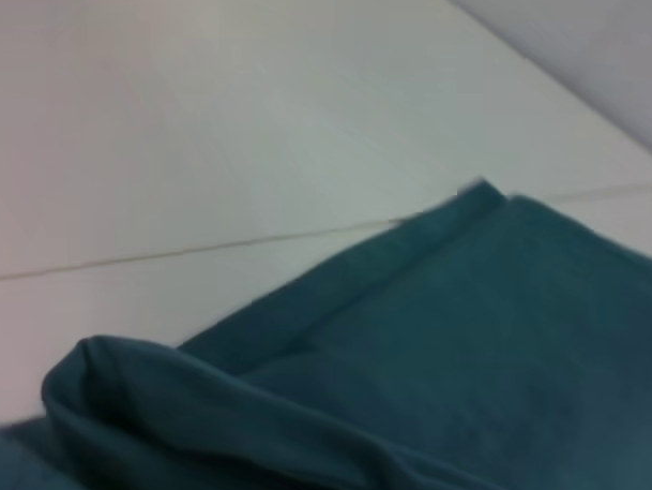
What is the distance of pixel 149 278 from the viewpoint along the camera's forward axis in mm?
343

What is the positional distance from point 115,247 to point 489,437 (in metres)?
0.22

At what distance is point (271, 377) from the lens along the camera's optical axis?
32.0 cm

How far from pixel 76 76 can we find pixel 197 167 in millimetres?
119

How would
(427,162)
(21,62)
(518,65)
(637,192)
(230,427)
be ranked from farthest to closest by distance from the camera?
(518,65) → (637,192) → (427,162) → (21,62) → (230,427)

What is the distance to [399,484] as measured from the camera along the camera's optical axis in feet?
0.94

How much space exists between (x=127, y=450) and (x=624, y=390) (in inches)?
12.00

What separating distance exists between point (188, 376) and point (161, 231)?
12.1cm

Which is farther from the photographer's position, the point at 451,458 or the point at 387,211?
the point at 387,211

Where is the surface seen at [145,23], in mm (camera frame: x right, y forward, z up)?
(-157, 569, 192)

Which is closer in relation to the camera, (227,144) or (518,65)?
(227,144)

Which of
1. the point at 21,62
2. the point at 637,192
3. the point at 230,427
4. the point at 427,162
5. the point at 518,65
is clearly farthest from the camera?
the point at 518,65

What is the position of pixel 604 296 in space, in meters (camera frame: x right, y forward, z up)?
(0.204, 0.486, -0.038)

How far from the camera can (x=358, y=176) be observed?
50.1 cm

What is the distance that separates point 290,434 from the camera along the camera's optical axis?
0.29 meters

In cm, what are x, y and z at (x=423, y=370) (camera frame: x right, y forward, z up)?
(5.4, 36.2, -6.9)

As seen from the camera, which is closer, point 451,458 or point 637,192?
point 451,458

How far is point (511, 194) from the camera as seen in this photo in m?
0.57

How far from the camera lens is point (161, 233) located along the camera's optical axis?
1.223 ft

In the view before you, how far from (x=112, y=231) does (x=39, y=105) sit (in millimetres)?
124

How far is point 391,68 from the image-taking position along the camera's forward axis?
0.70m

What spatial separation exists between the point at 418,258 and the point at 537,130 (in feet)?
1.12

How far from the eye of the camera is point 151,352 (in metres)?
0.28
